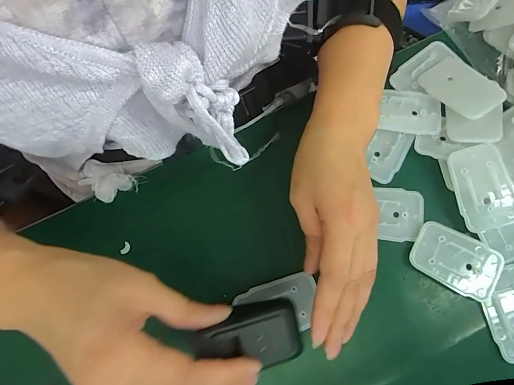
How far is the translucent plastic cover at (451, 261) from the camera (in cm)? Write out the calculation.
Opposite edges: (415, 240), (498, 281)
Actual size ≈ 7.4 cm
Apparent size = √((498 - 415)² + (281 - 240)²) = 93 px
Focal length ≈ 320 px
Distance from the camera = focal length · actual size / apparent size = 320 · 7.4 / 93 = 25.5 cm
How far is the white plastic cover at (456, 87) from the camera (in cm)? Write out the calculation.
Opposite edges: (430, 68), (493, 109)
Actual size ≈ 6.7 cm
Apparent size = √((493 - 430)² + (109 - 68)²) = 75 px
Distance from the camera = focal length · actual size / apparent size = 320 · 6.7 / 75 = 28.6 cm
